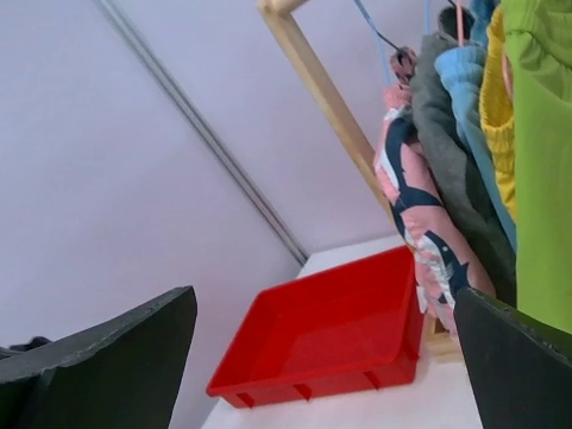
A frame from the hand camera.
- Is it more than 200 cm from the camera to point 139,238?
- no
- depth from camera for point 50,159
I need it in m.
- around 0.90 m
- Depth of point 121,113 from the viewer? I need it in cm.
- around 102 cm
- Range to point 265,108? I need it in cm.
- around 108 cm
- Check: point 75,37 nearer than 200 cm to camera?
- yes
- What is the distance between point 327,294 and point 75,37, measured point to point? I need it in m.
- around 0.76 m
